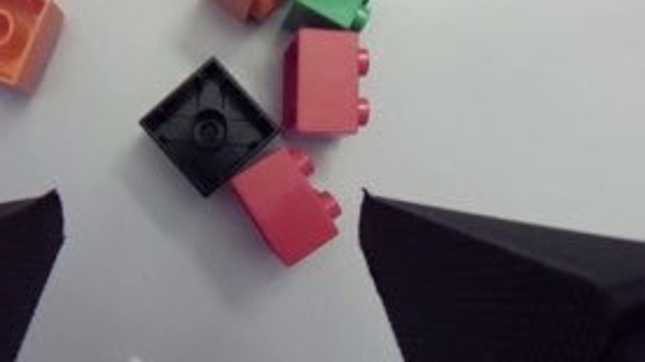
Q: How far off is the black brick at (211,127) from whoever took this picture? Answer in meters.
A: approximately 0.163 m
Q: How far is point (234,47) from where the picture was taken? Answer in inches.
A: approximately 7.2 in
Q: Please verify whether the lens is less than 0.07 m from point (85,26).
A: no
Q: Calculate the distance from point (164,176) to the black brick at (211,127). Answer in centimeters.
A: approximately 2.9 cm
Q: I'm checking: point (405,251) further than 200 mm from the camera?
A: no
